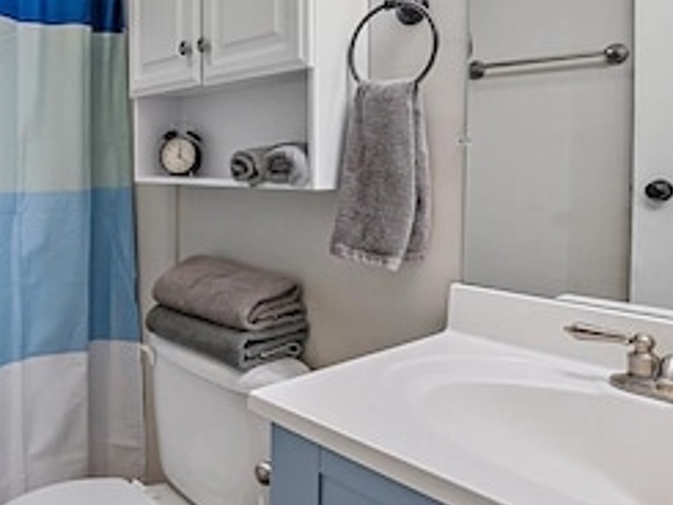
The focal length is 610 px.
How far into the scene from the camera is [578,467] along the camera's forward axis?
995mm

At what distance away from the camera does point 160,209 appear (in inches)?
69.1

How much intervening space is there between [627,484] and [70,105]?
1.43m

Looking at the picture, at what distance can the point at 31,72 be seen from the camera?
1475mm

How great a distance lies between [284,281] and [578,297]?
55 cm

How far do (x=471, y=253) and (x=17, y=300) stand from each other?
44.6 inches

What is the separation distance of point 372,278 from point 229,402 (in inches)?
15.8

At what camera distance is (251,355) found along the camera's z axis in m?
1.32

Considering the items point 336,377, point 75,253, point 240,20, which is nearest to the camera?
point 336,377

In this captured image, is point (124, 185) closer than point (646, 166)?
No

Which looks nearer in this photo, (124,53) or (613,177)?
(613,177)

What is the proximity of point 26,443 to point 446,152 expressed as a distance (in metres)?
1.34

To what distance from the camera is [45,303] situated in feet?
5.26

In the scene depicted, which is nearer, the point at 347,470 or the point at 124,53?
the point at 347,470

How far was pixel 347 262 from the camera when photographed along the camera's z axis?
1.37 metres

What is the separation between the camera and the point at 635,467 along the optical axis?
0.98 metres

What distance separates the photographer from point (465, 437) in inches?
39.0

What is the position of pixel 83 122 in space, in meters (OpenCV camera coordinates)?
(-0.74, -0.38, 1.63)

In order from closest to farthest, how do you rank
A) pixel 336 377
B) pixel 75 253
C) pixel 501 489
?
1. pixel 501 489
2. pixel 336 377
3. pixel 75 253

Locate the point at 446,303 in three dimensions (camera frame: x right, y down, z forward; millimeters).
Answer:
(162, 81, 1246)

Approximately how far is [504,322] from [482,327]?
4cm

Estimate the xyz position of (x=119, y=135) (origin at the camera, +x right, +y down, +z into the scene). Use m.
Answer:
(-0.66, -0.35, 1.72)

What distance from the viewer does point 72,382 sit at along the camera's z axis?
1697 millimetres
